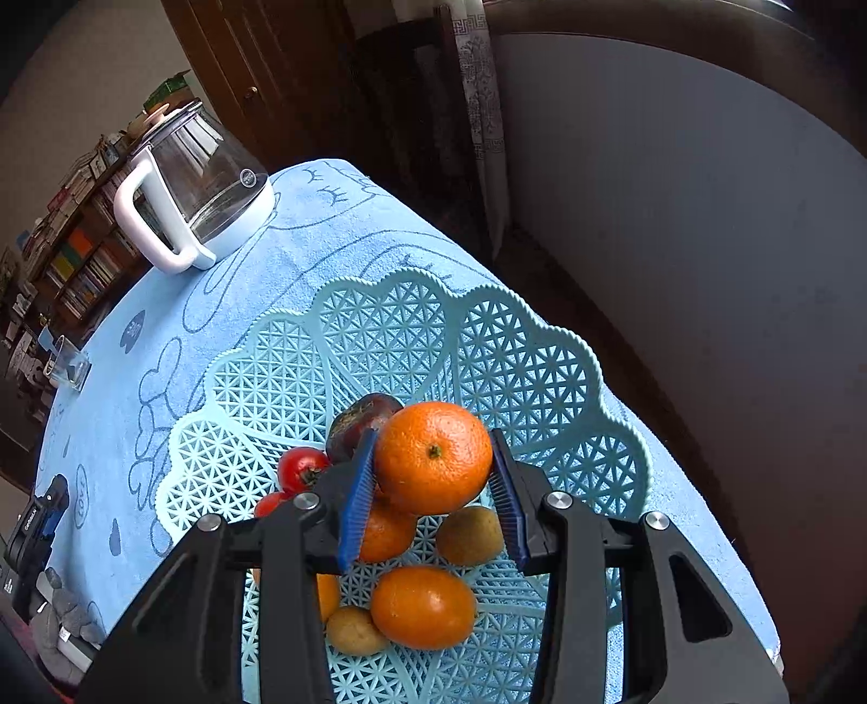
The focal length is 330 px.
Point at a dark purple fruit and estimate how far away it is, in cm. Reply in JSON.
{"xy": [371, 409], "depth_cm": 14.3}
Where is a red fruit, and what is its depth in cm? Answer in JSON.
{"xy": [299, 465], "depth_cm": 14.1}
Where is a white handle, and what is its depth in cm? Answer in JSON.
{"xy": [169, 262], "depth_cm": 26.1}
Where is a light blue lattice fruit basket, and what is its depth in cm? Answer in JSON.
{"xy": [399, 336], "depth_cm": 16.4}
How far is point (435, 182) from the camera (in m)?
1.048
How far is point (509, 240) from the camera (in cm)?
114.5
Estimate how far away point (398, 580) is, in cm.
10.4
